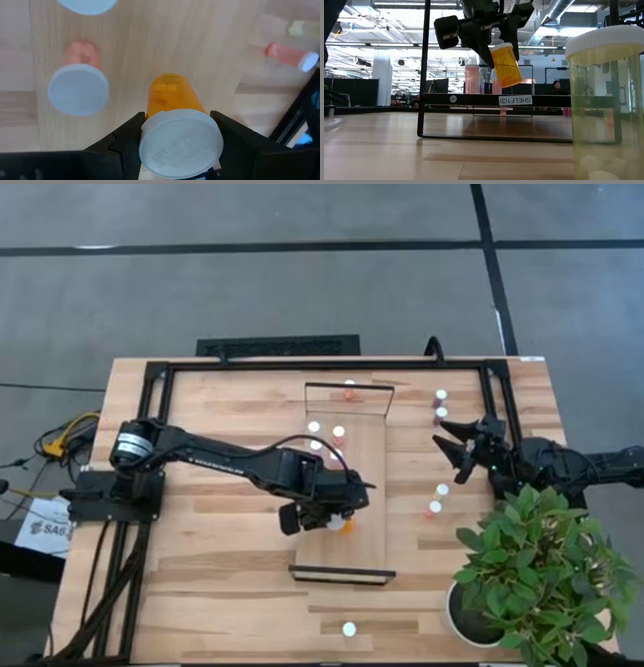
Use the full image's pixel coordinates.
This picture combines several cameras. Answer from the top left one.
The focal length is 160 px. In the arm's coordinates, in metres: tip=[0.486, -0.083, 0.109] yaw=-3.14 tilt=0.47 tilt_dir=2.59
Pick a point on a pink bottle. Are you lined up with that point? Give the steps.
Pink bottle: at (78, 85)
Where the gripper would land: (176, 119)
Gap right in the picture ≈ -0.051 m
Gap up in the picture ≈ 0.039 m
Picture right, in the arm's axes = (cos(yaw), sin(yaw)) = (cos(-3.14), sin(-3.14)) = (-1.000, -0.002)
Picture up, in the arm's axes = (-sin(yaw), cos(yaw)) = (0.002, -1.000)
Move = gap right · picture right + gap up · picture up = -0.051 · (-1.000, -0.002) + 0.039 · (0.002, -1.000) = (0.051, -0.039) m
Goal = tip + move = (0.486, -0.083) + (0.051, -0.039) = (0.537, -0.122) m
Length of the move = √(0.051² + (-0.039)²) = 0.064 m
Lined up (within 0.02 m)? 0.064 ≥ 0.02, so no
